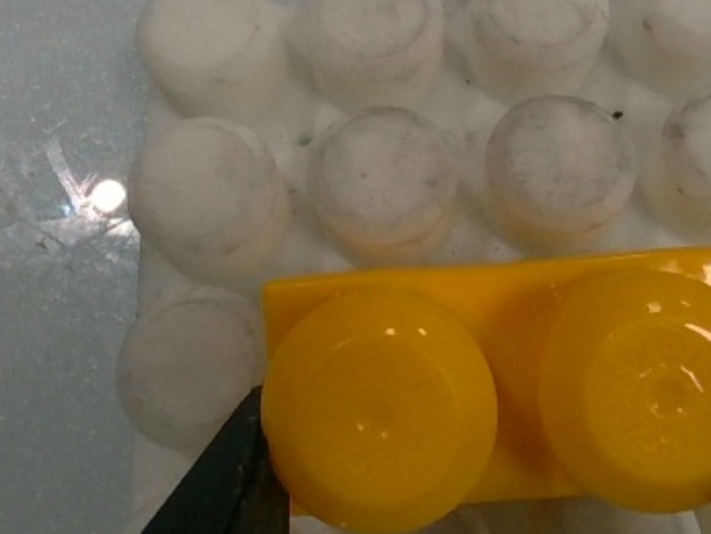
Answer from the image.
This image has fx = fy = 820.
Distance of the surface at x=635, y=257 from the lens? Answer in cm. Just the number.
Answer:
9.8
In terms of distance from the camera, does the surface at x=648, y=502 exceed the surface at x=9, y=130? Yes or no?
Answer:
no
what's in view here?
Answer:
A yellow block with round studs sits over a white studded base on a grey surface, with a dark pointed gripper finger at the block's left side.
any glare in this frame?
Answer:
Yes, there's a bright glare spot on the grey surface at the left.
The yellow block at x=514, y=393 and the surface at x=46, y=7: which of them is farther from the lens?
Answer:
surface at x=46, y=7
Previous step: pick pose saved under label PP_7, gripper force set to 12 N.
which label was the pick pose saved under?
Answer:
PP_7
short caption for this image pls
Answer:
Yellow block over a white studded base
